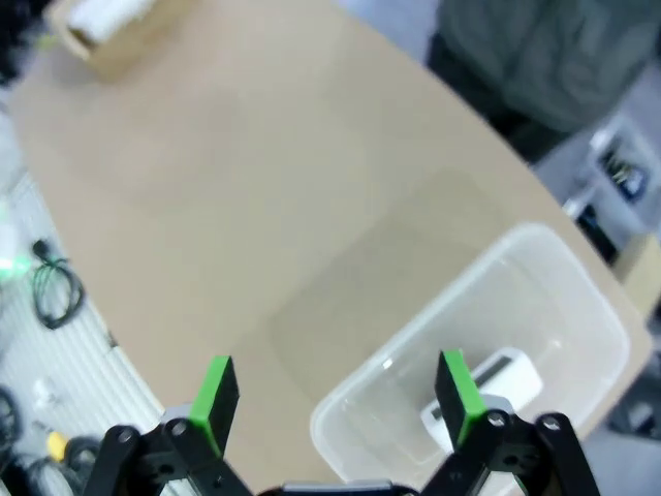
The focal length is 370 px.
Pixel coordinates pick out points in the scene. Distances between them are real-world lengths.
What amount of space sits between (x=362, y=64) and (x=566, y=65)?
30.5 centimetres

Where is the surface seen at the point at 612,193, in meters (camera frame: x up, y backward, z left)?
(0.251, -1.214, -1.144)

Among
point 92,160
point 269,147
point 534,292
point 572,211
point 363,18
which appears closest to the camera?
point 534,292

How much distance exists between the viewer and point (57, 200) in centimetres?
52.4

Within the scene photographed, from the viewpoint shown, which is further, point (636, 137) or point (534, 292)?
point (636, 137)

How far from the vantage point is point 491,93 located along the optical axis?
0.602 m

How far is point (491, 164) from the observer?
46.0 centimetres

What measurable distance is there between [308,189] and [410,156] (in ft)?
0.458

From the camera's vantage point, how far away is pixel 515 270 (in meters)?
0.440

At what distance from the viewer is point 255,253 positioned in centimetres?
47.7

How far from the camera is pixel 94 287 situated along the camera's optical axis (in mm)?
497

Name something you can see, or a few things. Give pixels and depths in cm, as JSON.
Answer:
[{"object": "bare clock", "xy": [494, 384], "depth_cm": 35.9}]

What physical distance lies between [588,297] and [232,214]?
447mm

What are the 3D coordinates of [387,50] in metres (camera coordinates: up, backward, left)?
(0.301, -0.493, -0.084)

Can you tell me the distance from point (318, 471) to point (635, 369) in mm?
478

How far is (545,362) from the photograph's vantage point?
1.386 ft

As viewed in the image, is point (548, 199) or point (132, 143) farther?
point (132, 143)

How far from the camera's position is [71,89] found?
0.552 metres
